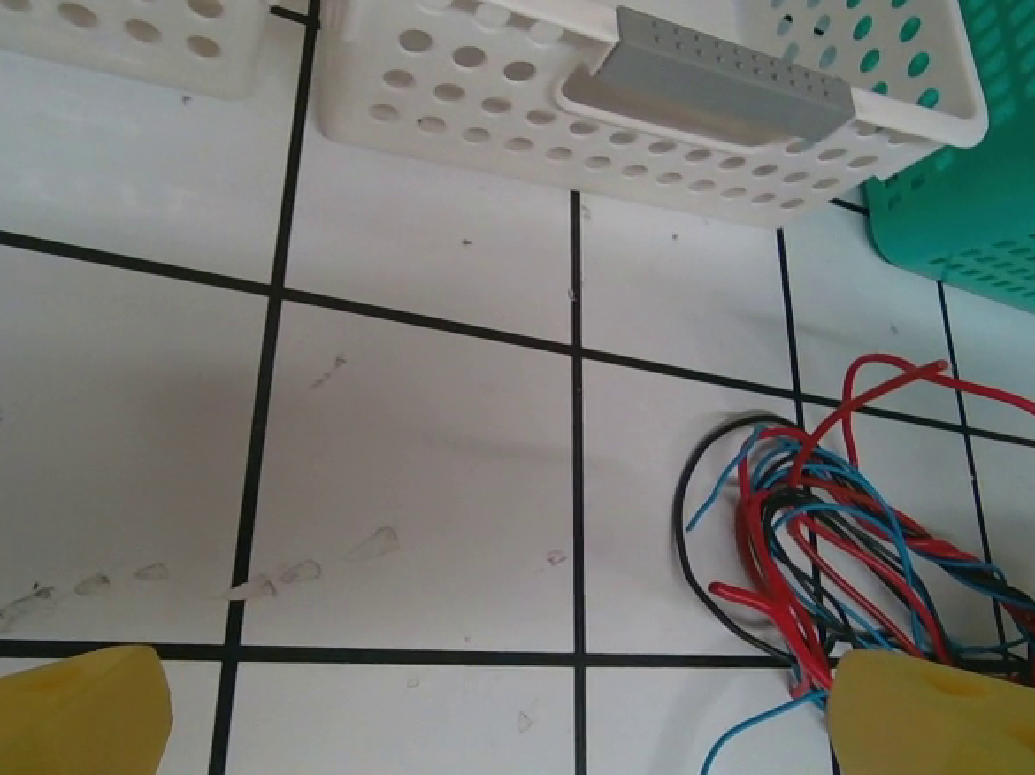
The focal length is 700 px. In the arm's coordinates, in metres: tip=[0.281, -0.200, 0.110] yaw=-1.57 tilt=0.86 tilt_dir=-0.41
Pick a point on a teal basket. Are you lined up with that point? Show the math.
Teal basket: at (965, 220)
Going straight down, the gripper lands at: (332, 666)
Error right in the picture: about 0.225 m
Error up in the picture: about 0.166 m
Picture right, in the arm's axes = (cos(yaw), sin(yaw)) = (cos(-1.57), sin(-1.57)) = (0.001, -1.000)
Picture up, in the arm's axes = (-sin(yaw), cos(yaw)) = (1.000, 0.001)
Move = error right * picture right + error up * picture up = 0.225 * (0.001, -1.000) + 0.166 * (1.000, 0.001) = (0.166, -0.225) m
New position = tip + move = (0.281, -0.200) + (0.166, -0.225) = (0.447, -0.425) m
Distance to move = sqrt(0.166^2 + (-0.225)^2) = 0.280 m
Lined up (within 0.02 m)? 0.280 >= 0.02, so no
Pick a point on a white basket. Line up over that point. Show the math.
White basket: at (443, 80)
Going straight down, the gripper lands at: (332, 666)
Error right in the picture: about 0.009 m
Error up in the picture: about 0.153 m
Picture right, in the arm's axes = (cos(yaw), sin(yaw)) = (cos(-1.57), sin(-1.57)) = (0.001, -1.000)
Picture up, in the arm's axes = (-sin(yaw), cos(yaw)) = (1.000, 0.001)
Move = error right * picture right + error up * picture up = 0.009 * (0.001, -1.000) + 0.153 * (1.000, 0.001) = (0.153, -0.009) m
New position = tip + move = (0.281, -0.200) + (0.153, -0.009) = (0.434, -0.209) m
Distance to move = sqrt(0.153^2 + (-0.009)^2) = 0.153 m
Already lined up (within 0.02 m)? 0.153 >= 0.02, so no
